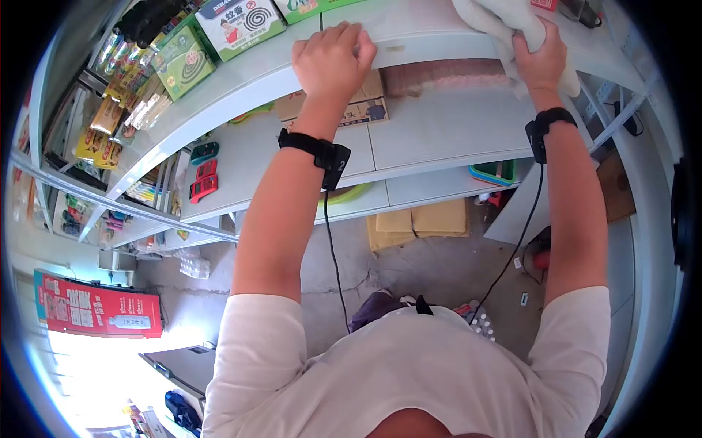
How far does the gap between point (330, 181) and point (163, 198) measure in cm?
92.5

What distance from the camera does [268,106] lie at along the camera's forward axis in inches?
31.23

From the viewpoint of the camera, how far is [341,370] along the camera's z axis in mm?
213

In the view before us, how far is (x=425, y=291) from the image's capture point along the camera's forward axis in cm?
130.4

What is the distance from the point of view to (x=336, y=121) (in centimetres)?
27.4

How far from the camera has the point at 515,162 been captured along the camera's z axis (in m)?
0.731

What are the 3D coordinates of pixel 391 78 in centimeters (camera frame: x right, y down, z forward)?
(15.0, -46.8, 65.5)

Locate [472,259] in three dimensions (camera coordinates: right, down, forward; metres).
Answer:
(0.829, 0.300, 1.314)

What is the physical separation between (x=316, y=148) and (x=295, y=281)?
162 millimetres

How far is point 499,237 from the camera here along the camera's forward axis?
1228 millimetres

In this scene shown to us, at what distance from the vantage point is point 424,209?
1.313 meters

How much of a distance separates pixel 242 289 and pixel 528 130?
0.474m

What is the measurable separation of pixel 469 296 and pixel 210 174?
1.620 metres

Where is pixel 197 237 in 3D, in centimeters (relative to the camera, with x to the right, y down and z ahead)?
(-104.9, 15.6, 130.0)

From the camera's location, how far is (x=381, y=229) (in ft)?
4.372

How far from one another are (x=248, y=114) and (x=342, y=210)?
59.1 cm

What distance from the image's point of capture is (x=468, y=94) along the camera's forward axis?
1.849ft

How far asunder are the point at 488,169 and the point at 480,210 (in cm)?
62.9
